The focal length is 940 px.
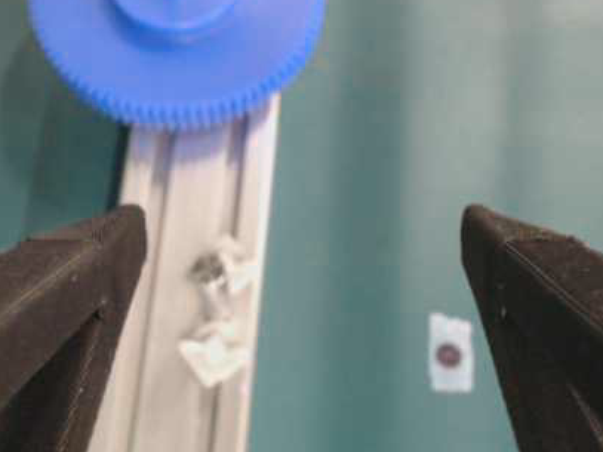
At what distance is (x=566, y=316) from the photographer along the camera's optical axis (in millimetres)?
116

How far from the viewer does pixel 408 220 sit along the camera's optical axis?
403 millimetres

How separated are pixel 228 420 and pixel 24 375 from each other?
0.250 meters

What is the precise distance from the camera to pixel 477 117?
421 millimetres

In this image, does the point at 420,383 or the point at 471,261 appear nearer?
the point at 471,261

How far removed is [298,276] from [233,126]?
69mm

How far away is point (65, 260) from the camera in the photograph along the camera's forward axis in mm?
129

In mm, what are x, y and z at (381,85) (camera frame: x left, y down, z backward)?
(-36, -64, -426)

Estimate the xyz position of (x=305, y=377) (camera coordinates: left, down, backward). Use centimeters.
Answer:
(-0.2, 6.0, -37.7)

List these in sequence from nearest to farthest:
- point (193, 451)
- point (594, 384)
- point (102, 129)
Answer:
point (594, 384) → point (193, 451) → point (102, 129)

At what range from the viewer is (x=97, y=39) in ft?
1.206

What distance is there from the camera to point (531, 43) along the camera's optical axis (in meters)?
0.434

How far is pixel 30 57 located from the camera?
0.428 metres

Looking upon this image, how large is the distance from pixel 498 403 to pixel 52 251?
277 mm

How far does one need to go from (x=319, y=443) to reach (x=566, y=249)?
0.823 feet

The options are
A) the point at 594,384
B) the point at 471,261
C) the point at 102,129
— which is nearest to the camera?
the point at 594,384

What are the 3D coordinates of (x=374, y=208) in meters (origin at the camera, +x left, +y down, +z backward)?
(-0.031, -0.008, -0.405)

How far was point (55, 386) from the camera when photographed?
136 millimetres

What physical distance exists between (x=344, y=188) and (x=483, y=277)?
0.257m

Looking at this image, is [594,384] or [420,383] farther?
[420,383]

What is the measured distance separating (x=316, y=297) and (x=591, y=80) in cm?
16.5

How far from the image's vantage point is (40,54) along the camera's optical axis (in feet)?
1.407
